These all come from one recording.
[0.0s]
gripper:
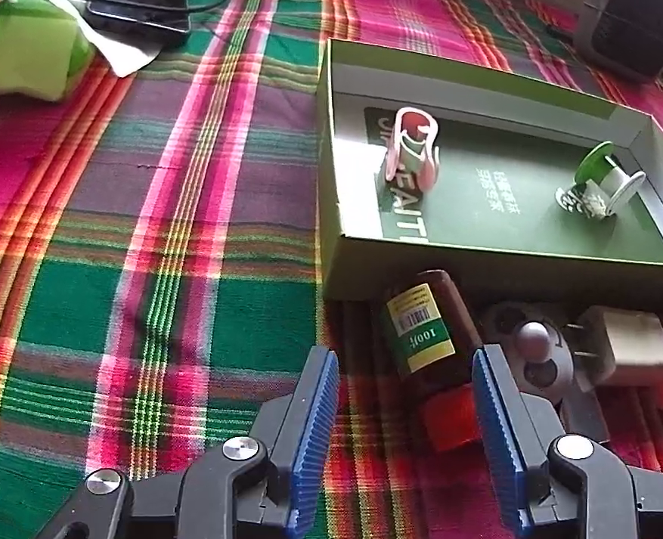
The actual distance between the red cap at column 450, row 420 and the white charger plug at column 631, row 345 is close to 9 cm.
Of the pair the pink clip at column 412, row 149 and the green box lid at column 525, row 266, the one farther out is the pink clip.
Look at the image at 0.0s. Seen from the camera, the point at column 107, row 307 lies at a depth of 16 cm.
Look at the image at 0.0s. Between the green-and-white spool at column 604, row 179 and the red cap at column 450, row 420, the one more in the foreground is the red cap.
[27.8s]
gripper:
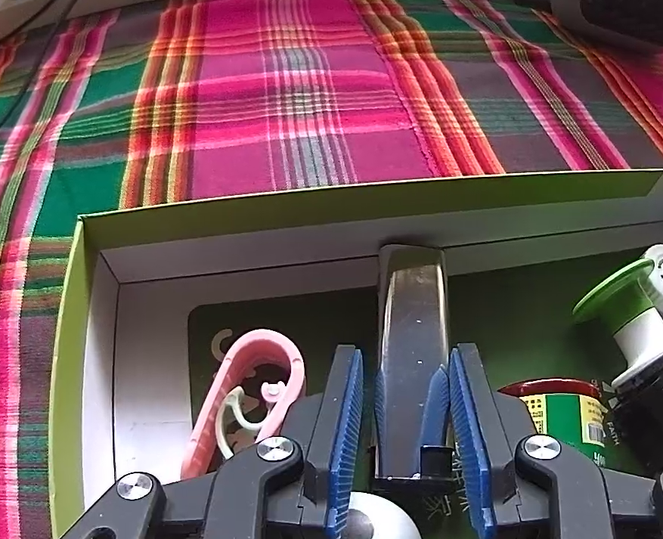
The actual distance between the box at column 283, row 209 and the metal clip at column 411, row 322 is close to 5 cm.
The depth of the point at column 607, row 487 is 7 cm.
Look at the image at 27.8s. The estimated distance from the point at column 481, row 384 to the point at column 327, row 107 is 15 cm.
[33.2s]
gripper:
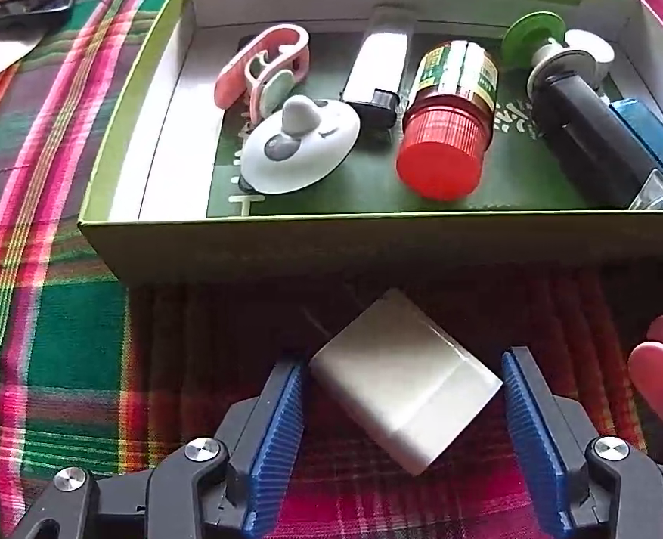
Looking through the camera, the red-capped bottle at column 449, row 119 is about 14 cm away.
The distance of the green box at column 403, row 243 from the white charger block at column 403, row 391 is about 4 cm.
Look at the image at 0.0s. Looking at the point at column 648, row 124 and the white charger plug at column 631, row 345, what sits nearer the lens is the white charger plug at column 631, row 345.
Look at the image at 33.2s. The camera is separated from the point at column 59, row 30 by 22 cm.
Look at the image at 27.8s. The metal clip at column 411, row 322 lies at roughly 13 cm from the camera.
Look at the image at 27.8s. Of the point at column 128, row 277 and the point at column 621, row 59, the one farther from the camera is the point at column 621, row 59.
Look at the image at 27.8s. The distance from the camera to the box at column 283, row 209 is 13 cm.
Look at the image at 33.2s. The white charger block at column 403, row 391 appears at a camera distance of 11 cm.
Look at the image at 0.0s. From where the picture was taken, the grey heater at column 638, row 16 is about 35 cm away.
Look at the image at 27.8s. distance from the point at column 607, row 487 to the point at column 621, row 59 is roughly 32 cm
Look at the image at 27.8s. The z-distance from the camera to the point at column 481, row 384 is 10 cm.
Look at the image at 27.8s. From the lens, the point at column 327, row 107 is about 21 cm away.
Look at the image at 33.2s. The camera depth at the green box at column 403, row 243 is 12 cm.
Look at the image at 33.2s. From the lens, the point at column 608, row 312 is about 14 cm away.
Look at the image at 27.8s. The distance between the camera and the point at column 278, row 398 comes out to 11 cm.
